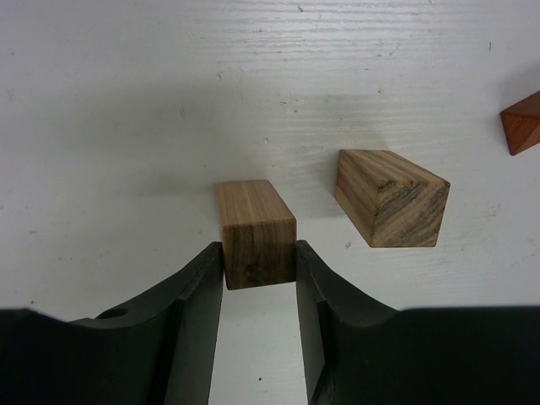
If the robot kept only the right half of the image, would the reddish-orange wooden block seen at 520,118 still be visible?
Yes.
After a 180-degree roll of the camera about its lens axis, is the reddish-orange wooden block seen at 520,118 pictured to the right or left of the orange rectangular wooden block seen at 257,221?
Left.
